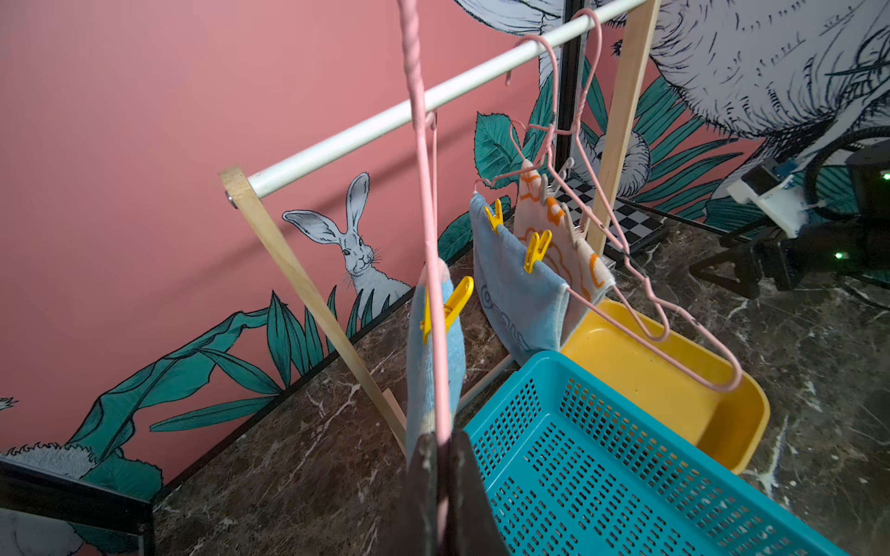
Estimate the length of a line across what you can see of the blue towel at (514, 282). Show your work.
Physical span ≈ 24.4 cm
Opposite edges: (469, 210), (558, 350)
Span in the image = √((558 - 469)² + (350 - 210)²) = 166 px
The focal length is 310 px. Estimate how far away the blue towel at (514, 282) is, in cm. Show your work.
Depth = focal length × physical span / span in the image = 310 × 24.4 / 166 = 45.6 cm
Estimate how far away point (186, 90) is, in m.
0.377
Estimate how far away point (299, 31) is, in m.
0.429
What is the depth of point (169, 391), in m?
0.499
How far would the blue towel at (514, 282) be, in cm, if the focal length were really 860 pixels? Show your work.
Depth = focal length × physical span / span in the image = 860 × 24.4 / 166 = 126.4 cm
